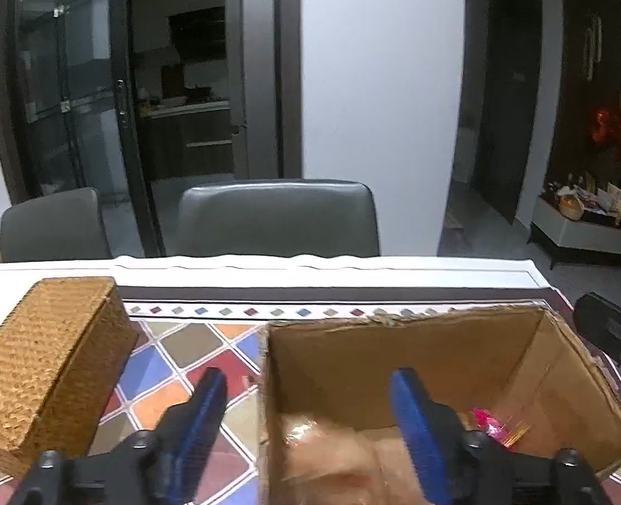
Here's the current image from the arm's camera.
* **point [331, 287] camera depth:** 50.8 centimeters.
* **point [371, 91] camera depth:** 111.7 centimeters.
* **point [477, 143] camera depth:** 304.3 centimeters.
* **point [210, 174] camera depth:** 322.1 centimeters.
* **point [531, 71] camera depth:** 196.2 centimeters.
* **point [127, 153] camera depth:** 130.2 centimeters.
